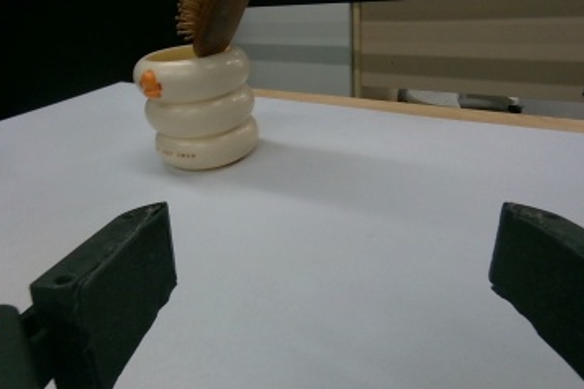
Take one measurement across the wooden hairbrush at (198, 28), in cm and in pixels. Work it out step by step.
True span ≈ 4.6 cm
Edges: (177, 28), (236, 28)
Apparent span = 236 - 177 = 59 px
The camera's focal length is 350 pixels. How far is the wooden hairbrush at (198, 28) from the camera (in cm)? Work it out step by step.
Distance from the camera = focal length * true span / apparent span = 350 * 4.6 / 59 = 27.3 cm
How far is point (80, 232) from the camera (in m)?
0.265
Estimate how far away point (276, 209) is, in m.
0.268
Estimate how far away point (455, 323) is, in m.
0.172
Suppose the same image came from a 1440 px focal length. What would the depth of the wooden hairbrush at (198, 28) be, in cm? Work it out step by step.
Distance from the camera = focal length * true span / apparent span = 1440 * 4.6 / 59 = 112.3 cm
